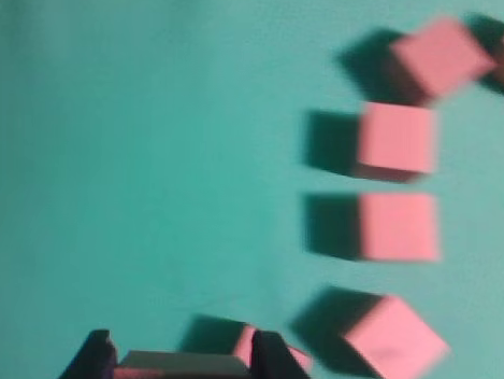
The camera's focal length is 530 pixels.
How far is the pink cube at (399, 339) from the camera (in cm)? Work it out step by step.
Physical size ≈ 3.2 cm
Endpoints: (372, 367), (421, 318)
Size in the image = √((421 - 372)² + (367 - 318)²) = 69 px
Distance from the camera = focal length × physical size / size in the image = 530 × 3.2 / 69 = 24.6 cm
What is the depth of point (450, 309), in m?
0.270
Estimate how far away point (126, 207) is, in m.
0.292
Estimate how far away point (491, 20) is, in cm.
28.6
